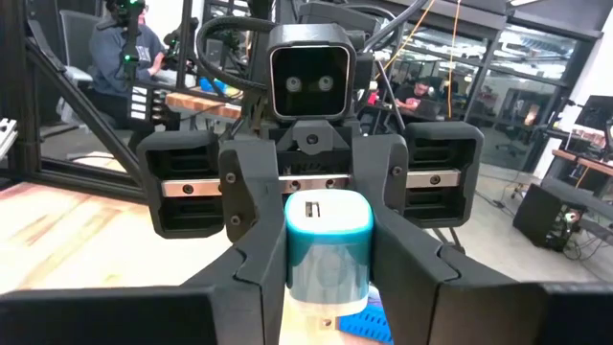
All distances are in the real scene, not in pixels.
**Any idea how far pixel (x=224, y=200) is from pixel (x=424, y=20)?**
464.3 centimeters.

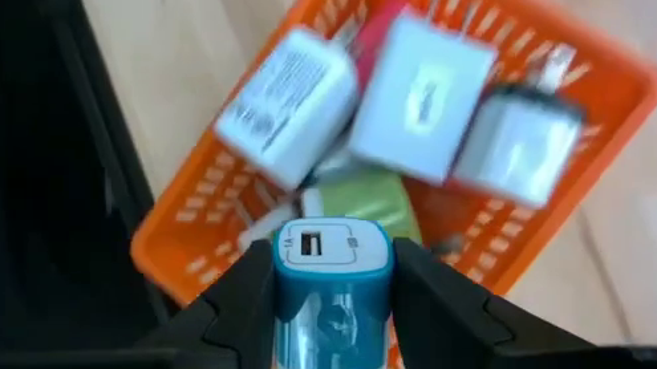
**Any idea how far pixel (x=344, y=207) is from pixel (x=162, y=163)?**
11.7 centimeters.

